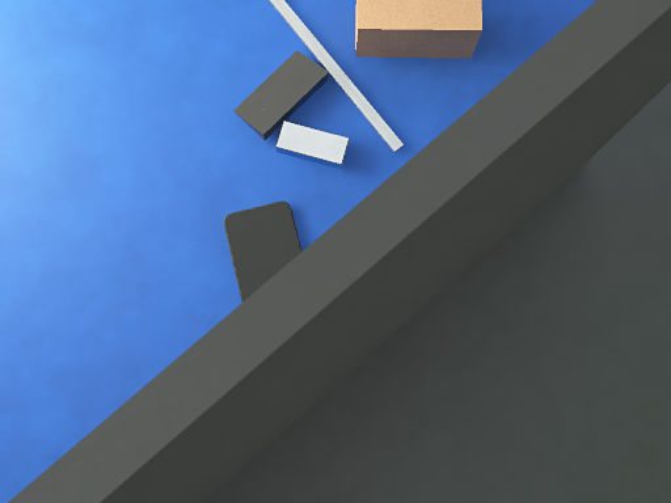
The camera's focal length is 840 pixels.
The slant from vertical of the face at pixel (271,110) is 67 deg.
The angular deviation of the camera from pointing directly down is 11 deg.
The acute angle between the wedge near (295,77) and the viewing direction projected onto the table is 40 deg.
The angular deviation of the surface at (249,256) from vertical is 90 deg.
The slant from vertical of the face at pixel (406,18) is 90 deg.
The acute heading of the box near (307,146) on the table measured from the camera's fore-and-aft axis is 78 deg.
